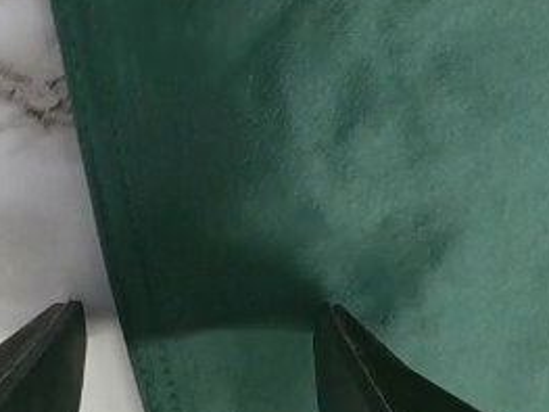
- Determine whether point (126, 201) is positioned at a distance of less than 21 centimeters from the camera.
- yes
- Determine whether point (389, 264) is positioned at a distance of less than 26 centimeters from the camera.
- yes
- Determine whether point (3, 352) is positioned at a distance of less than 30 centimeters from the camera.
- yes
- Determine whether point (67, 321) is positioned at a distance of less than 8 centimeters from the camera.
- no
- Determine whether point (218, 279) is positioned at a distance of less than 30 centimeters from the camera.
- yes
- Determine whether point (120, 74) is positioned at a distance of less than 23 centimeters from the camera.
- yes
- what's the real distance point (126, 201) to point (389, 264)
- 4.9 centimeters
